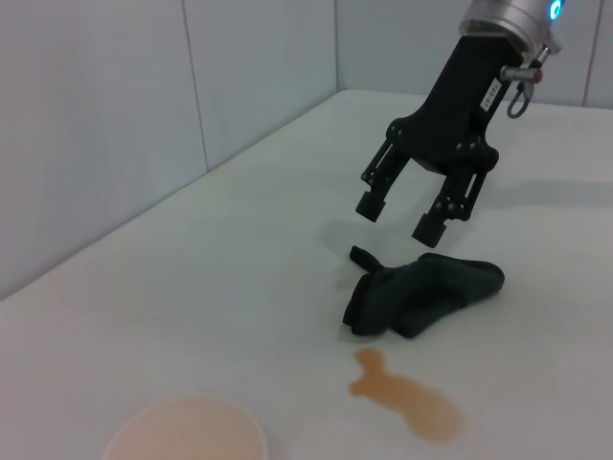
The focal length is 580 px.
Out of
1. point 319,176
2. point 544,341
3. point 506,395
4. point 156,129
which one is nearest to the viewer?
point 506,395

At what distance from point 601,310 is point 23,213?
1.598ft

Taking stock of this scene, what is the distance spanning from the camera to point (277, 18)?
2.629ft

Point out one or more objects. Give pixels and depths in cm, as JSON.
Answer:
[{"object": "rag", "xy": [421, 293], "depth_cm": 44.8}, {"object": "stain", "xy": [407, 403], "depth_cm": 38.4}]

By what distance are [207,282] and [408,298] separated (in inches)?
7.21

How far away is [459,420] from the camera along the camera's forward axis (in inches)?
14.57

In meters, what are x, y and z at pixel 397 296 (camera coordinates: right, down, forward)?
(0.073, 0.048, 0.437)

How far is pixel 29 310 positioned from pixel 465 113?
383 mm

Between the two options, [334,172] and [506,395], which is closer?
[506,395]

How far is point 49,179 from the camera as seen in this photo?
20.94 inches

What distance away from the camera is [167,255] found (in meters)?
0.565

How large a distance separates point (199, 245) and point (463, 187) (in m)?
0.278

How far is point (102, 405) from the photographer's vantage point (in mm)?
396

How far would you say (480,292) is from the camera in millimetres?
465

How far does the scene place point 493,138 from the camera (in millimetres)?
796

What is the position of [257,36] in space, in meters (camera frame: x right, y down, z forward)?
(-0.056, -0.257, 0.768)

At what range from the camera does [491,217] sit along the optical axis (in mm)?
602

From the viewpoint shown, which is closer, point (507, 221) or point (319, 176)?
point (507, 221)
